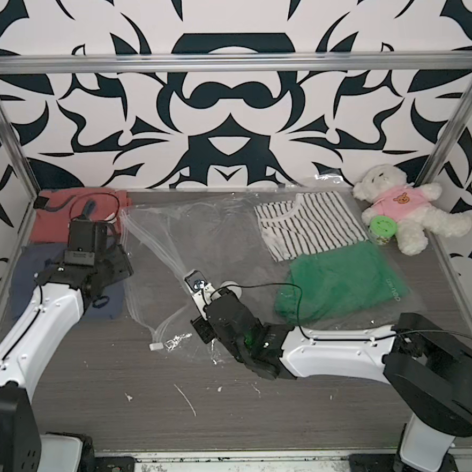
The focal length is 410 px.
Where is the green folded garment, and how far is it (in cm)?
(358, 279), 100.7 cm
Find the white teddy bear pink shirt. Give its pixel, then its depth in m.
(390, 194), 1.117 m
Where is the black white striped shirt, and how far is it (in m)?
(306, 224), 1.128 m
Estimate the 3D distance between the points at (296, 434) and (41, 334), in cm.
56.0
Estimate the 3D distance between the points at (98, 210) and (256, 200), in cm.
45.4
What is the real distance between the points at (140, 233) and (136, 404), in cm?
37.7
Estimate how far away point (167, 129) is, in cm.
110.1
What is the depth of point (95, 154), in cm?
116.3
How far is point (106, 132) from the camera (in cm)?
110.9
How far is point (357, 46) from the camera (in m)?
0.926
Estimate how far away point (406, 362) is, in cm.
47.2
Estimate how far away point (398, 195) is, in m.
1.106
